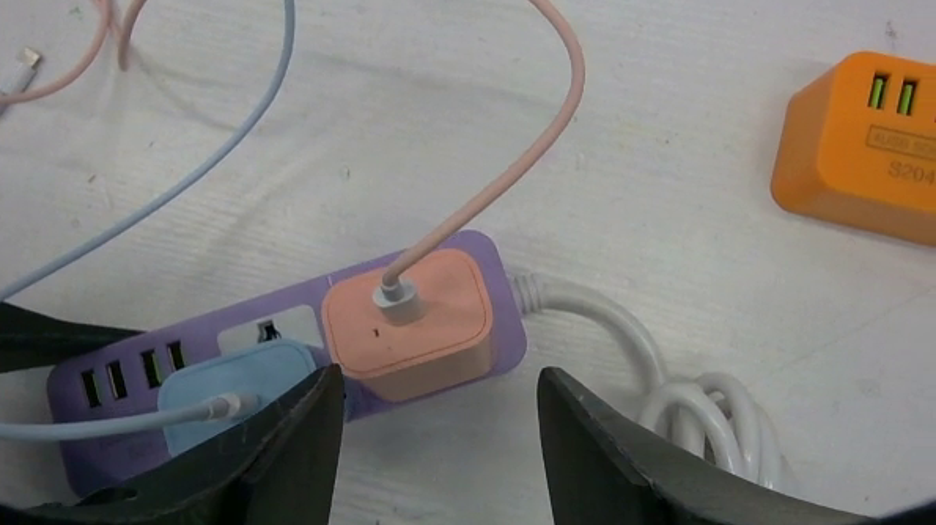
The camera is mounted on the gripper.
Cropping slivers off the image's upper edge, which object is lost sooner, the orange power strip at <858, 148> or the purple plastic power strip at <112, 376>?
=> The orange power strip
The arm nudges the purple plastic power strip at <112, 376> directly toward the orange power strip at <858, 148>. In which image direction does the purple plastic power strip at <112, 376> move, left or right?
=> Right
Measuring the purple plastic power strip at <112, 376>'s sideways offset from the gripper along the camera's right-to-left axis, is it negative or positive?
=> Positive
Which vertical line of a 3x3 composition grid lies farther from the orange power strip at <858, 148>: left or right?
=> Left
